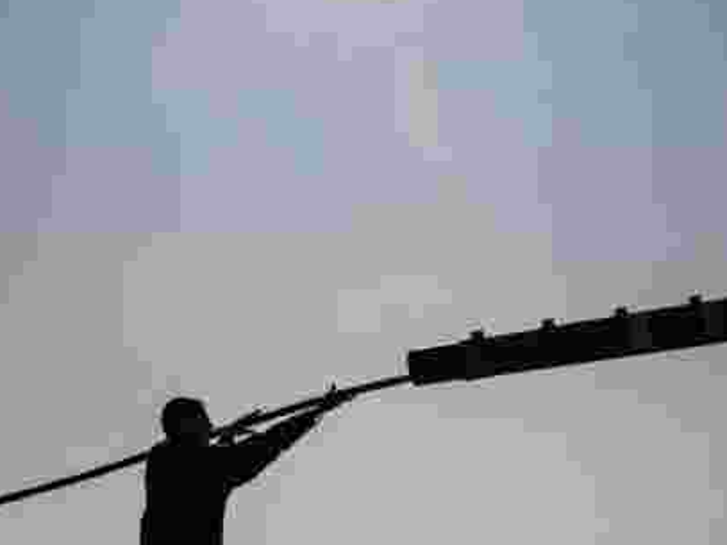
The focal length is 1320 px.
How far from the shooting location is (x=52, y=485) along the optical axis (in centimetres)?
943

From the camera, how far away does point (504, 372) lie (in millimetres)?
9540

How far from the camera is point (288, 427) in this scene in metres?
8.51

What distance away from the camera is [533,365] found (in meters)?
9.45
